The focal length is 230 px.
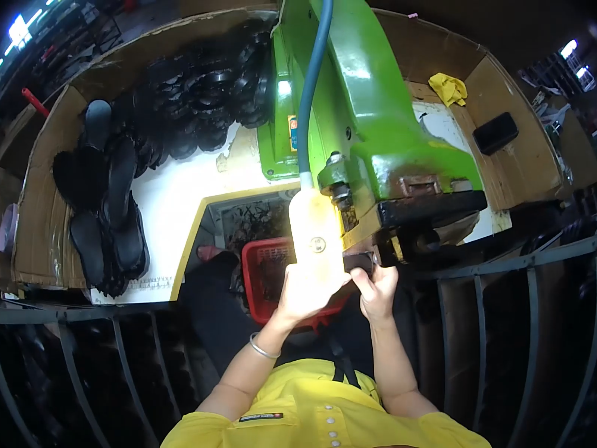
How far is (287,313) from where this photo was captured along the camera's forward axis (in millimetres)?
305

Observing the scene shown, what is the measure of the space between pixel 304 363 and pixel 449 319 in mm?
722

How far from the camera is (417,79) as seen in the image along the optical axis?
0.594m

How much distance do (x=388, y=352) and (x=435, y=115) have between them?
686 mm

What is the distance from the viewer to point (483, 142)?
0.545 metres

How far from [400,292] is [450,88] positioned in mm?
1095

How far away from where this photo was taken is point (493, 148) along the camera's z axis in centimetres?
53.5

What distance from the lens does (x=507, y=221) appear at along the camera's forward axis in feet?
1.637

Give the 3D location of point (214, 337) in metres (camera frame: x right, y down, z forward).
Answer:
(-0.450, 0.601, 1.063)

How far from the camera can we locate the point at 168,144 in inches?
17.23

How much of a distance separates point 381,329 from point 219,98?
0.487 meters

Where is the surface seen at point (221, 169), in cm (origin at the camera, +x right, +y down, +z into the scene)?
(-16.8, -11.9, 47.3)

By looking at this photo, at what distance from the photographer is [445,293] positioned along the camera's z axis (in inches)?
30.81

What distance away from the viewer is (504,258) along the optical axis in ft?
2.024

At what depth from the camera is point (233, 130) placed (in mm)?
499

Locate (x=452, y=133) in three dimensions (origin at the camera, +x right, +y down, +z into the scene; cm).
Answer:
(48.9, -29.3, 56.6)

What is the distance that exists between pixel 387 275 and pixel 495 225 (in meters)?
0.479
